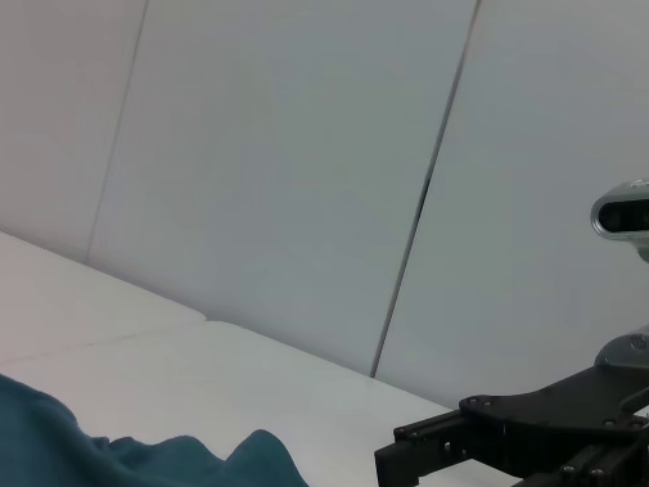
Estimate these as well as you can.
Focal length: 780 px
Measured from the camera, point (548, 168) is 74.9 centimeters away.
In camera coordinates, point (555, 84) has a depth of 74.5 centimeters.
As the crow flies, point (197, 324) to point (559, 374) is 36.4 centimeters.
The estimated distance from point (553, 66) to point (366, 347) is 33.3 centimeters.
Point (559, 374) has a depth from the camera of 74.9 centimeters.
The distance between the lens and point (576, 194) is 74.1 centimeters.
